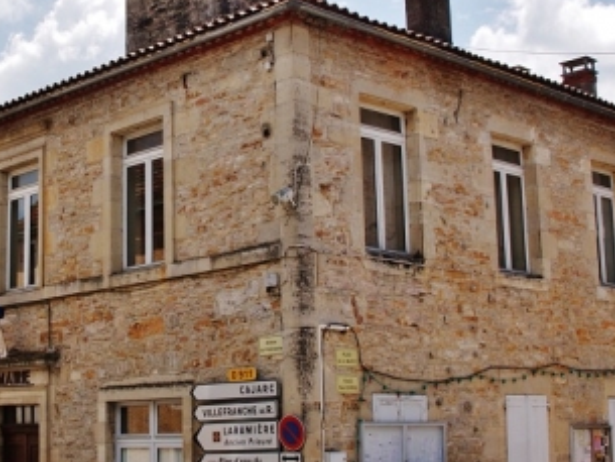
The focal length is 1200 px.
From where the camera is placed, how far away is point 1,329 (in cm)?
1721

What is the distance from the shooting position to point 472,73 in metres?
16.4

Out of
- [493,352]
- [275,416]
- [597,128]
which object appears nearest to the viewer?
[275,416]

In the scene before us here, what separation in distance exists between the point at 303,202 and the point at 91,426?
14.9 feet

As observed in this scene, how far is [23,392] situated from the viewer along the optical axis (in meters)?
16.7

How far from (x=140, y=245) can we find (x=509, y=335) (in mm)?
4996

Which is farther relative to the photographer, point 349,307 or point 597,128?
point 597,128

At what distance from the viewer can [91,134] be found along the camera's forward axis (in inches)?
644

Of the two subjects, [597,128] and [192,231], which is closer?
[192,231]

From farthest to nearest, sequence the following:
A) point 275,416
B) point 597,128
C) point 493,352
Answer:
point 597,128
point 493,352
point 275,416

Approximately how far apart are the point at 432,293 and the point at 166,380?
3451 mm

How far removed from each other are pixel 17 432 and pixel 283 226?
6.11 meters

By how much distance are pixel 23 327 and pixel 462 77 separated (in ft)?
23.1

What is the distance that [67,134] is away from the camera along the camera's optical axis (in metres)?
16.8

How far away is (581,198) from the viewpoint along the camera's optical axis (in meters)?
18.2

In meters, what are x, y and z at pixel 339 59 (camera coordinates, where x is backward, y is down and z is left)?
(-14.47, -2.05, -0.38)

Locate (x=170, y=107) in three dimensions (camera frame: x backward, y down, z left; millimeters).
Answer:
(-15260, -1579, 1751)

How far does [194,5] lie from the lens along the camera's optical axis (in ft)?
68.5

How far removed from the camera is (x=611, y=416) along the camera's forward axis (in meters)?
18.1

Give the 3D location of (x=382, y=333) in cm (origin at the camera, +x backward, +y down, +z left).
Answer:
(-1429, 120, -86)

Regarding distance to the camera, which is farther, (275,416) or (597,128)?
(597,128)

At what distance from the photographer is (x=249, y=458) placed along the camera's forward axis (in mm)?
13490

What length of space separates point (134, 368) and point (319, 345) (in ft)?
9.72
